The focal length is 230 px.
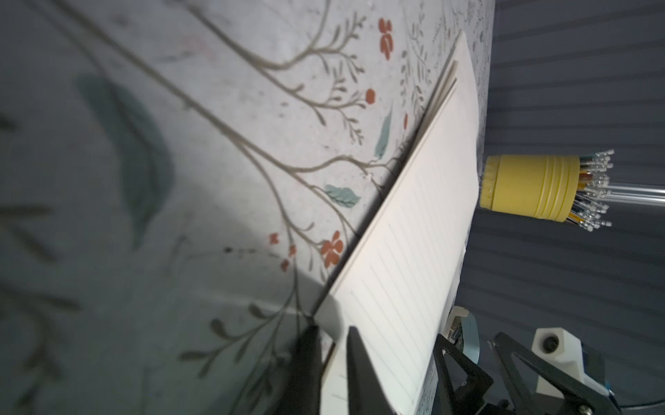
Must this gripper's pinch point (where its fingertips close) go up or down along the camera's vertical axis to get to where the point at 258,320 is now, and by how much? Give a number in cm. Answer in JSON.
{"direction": "up", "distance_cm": 1.8}

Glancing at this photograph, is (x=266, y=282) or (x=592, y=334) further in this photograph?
(x=592, y=334)

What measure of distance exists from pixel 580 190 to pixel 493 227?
359mm

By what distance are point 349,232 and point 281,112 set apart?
6.0 centimetres

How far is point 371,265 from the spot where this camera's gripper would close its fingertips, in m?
0.036

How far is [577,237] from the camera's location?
2.027 ft

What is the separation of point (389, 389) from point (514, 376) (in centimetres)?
10.3

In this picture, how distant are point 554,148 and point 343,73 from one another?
2.607 ft

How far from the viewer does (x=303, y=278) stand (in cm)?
8.6

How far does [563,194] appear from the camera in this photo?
0.393 m

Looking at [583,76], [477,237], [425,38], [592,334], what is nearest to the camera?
[425,38]

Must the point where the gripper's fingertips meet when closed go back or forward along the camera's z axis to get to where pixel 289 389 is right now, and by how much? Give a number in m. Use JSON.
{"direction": "back", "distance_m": 0.030}

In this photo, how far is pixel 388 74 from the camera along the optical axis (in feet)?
0.385

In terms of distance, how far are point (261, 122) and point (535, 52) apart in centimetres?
66.1

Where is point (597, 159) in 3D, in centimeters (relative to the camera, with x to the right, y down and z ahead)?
(44.3, -7.5, 38.8)

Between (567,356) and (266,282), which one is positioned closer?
(266,282)

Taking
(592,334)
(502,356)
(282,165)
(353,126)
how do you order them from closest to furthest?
(282,165) < (353,126) < (502,356) < (592,334)

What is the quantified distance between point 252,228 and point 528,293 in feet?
2.568

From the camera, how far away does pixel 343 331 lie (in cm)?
10.4

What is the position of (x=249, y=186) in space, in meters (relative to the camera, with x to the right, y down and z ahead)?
(-0.022, -0.005, 0.062)

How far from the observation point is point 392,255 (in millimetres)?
130

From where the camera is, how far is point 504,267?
2.149 feet

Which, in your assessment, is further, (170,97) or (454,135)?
(454,135)

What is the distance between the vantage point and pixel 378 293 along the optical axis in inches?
4.77

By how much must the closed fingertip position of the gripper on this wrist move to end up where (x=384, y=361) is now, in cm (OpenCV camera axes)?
(2.9, 3.2, 3.8)

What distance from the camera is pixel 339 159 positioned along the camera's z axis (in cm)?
9.4

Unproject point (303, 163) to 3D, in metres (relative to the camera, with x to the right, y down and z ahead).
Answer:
(-0.010, -0.014, 0.077)
